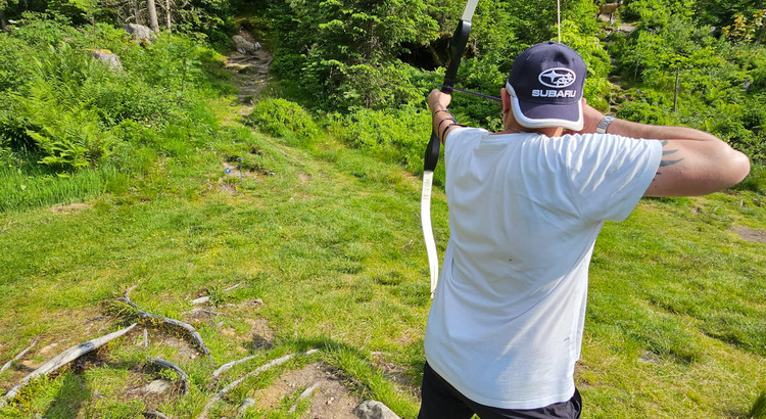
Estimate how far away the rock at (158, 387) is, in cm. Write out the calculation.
Edges: (142, 387), (170, 387)
True size ≈ 20.8 cm
Size in the image = 170 - 142 = 28 px
Focal length ≈ 390 px
Depth = focal length × true size / size in the image = 390 × 20.8 / 28 = 289.7 cm
